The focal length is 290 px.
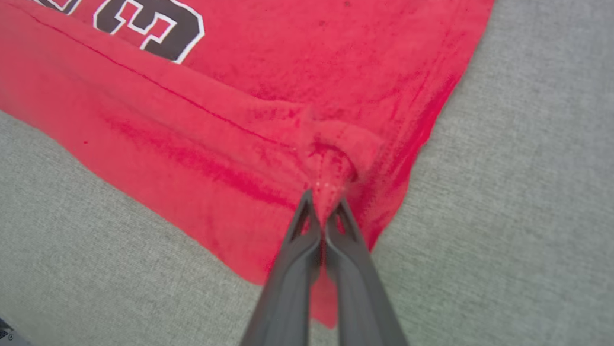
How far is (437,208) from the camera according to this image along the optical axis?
13.2cm

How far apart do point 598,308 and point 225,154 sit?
0.18 m

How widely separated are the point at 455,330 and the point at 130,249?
162 mm

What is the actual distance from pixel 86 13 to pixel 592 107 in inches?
12.01

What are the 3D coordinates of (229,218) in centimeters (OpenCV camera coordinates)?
(-3.8, 2.2, 14.2)

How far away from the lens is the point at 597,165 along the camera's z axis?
0.13 meters

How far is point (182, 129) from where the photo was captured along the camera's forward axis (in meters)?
0.15

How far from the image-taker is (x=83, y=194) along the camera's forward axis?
0.16 metres

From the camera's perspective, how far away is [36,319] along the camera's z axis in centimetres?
15.6

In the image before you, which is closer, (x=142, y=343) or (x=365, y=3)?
(x=142, y=343)

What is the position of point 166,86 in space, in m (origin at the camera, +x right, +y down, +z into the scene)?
(-0.073, -0.045, 0.154)

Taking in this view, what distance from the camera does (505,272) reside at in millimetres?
121

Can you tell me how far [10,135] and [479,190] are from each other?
10.91 inches

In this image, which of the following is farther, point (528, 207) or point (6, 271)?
point (6, 271)

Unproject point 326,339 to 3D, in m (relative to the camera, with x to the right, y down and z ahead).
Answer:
(0.008, 0.074, 0.126)

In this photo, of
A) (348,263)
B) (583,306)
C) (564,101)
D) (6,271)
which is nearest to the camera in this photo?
(348,263)

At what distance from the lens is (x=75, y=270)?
0.16 meters

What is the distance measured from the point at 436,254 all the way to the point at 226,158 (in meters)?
0.11

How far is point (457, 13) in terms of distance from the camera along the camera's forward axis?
15.8 cm

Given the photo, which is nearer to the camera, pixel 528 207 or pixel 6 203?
pixel 528 207

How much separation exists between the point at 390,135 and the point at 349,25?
71 millimetres

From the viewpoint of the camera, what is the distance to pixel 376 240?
13.2 cm

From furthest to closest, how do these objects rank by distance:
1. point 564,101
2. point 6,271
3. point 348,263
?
point 6,271 → point 564,101 → point 348,263
